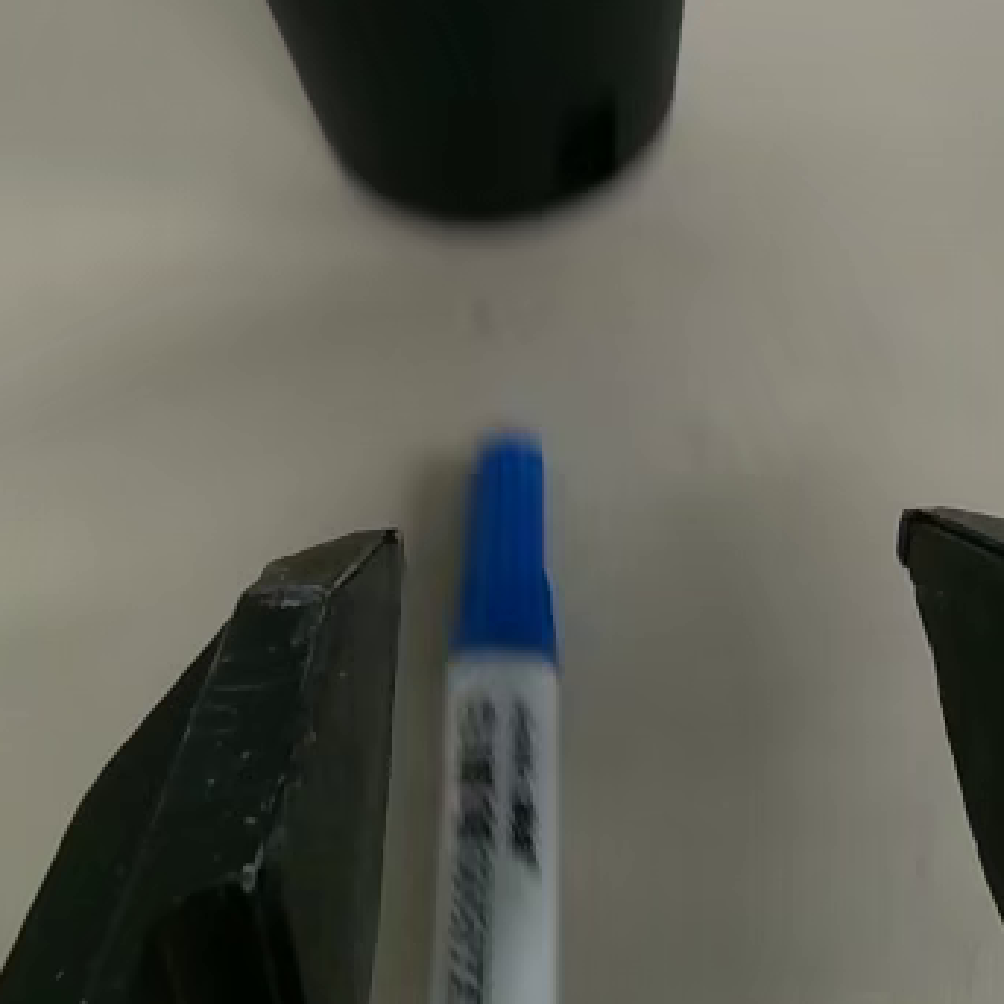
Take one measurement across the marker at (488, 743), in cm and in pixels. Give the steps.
Physical span ≈ 1.1 cm
Opposite edges: (446, 743), (557, 743)
Span in pixels = 557 - 446 = 111 px
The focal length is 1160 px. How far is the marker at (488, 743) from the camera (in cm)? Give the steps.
Distance from the camera = focal length * physical span / span in pixels = 1160 * 1.1 / 111 = 11.5 cm
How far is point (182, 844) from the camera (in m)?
0.06
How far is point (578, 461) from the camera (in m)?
0.14
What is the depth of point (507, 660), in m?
0.12
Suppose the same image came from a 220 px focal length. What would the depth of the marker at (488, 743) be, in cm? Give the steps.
Distance from the camera = focal length * physical span / span in pixels = 220 * 1.1 / 111 = 2.2 cm
